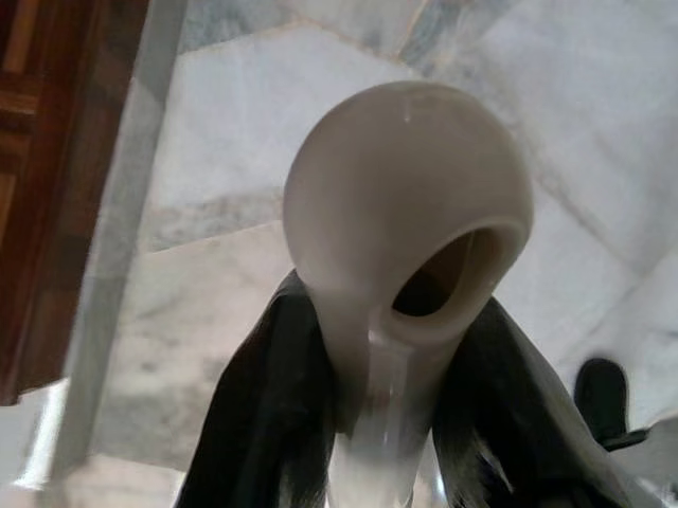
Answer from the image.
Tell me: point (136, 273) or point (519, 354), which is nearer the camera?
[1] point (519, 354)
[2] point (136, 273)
1
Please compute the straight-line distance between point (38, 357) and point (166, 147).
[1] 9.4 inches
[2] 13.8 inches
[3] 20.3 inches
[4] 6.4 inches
2
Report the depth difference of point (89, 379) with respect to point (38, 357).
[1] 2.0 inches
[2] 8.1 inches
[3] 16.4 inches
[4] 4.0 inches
4
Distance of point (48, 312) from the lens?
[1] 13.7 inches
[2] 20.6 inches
2
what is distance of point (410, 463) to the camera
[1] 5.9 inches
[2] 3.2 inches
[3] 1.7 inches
2
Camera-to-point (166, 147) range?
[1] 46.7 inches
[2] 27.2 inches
2
